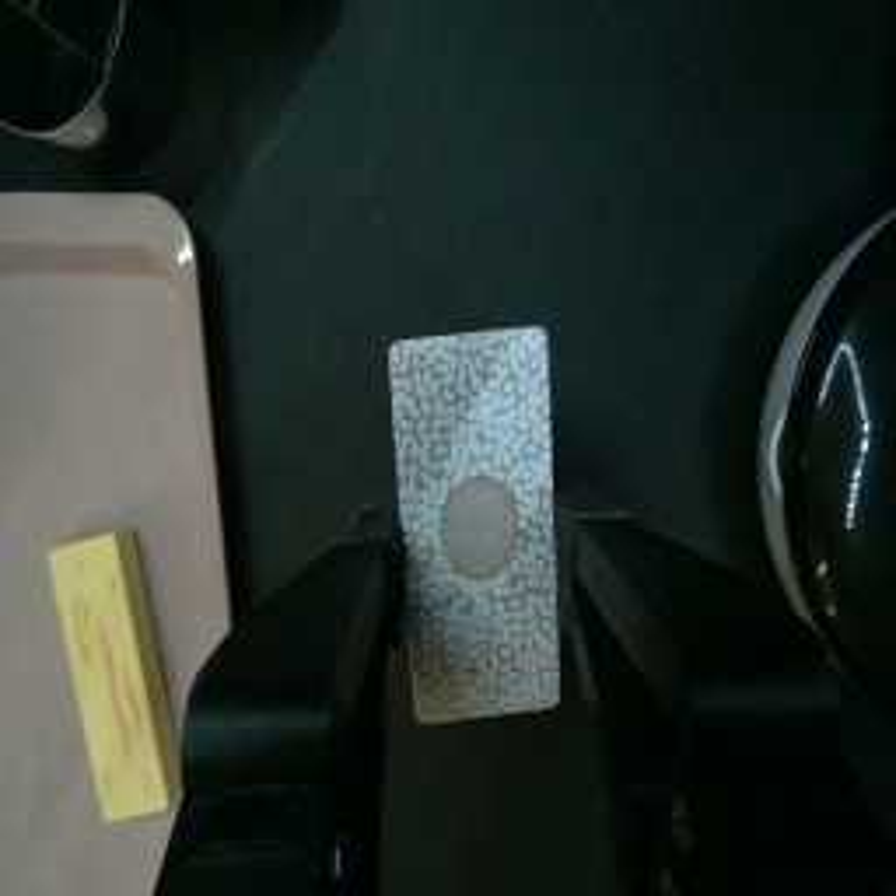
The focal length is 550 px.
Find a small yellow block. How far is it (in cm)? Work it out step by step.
Pixel: (99, 596)
Edge pixels: (73, 684), (159, 667)
Span in pixels = √((159 - 73)² + (684 - 667)²) = 88 px
True span ≈ 2.9 cm
Distance = focal length × true span / span in pixels = 550 × 2.9 / 88 = 18.1 cm
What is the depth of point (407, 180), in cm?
18.4
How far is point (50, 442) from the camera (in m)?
0.20
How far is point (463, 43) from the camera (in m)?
0.18
